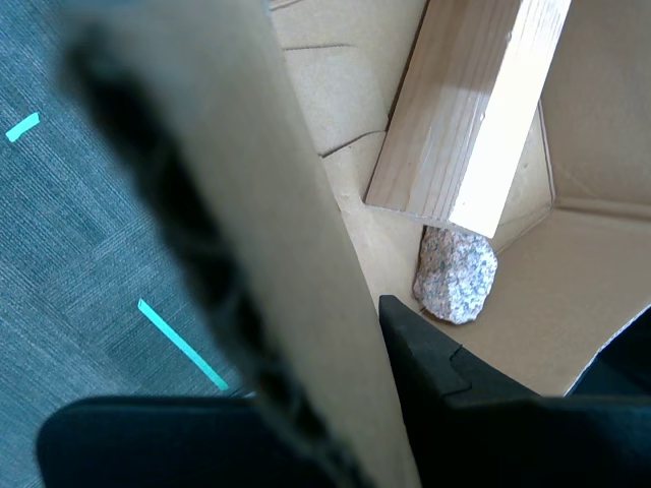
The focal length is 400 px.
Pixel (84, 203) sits 17.5 centimeters from the camera.
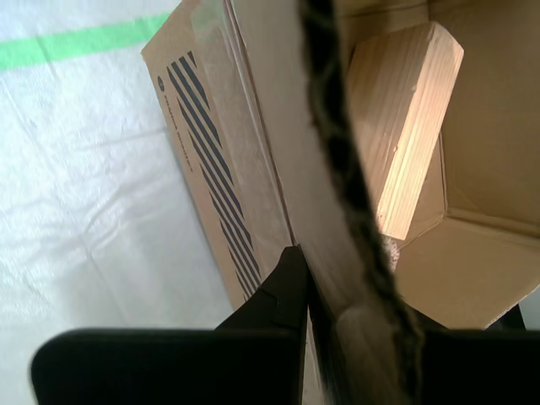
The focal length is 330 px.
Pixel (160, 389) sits 3.6 centimeters from the camera.
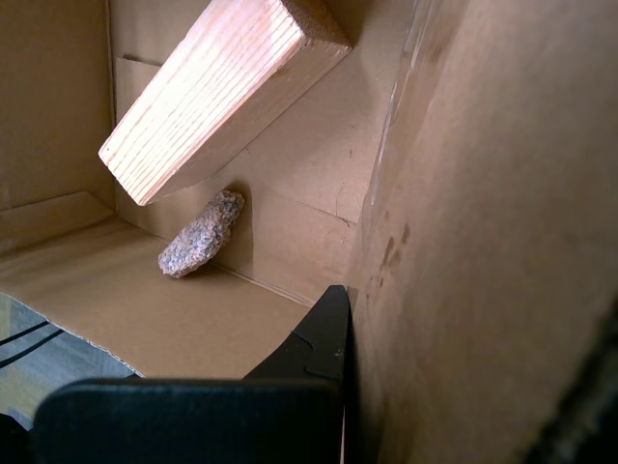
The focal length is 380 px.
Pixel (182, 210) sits 20.7 centimeters from the camera.
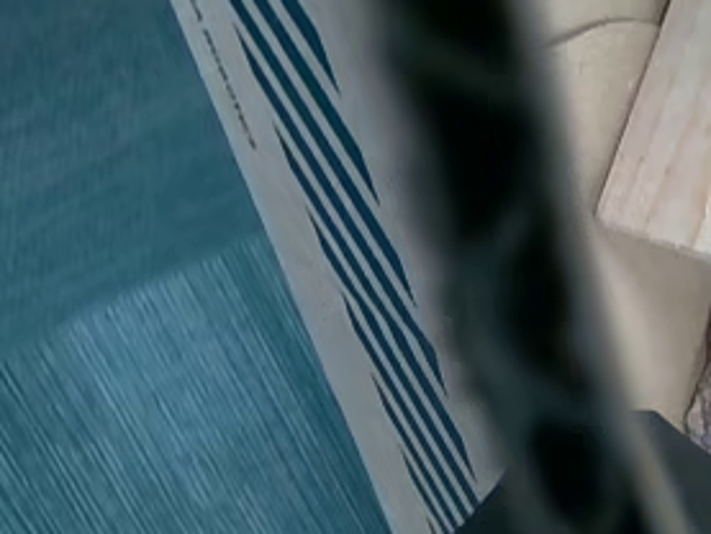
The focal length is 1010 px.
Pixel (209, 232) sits 20.4 centimeters from the camera.
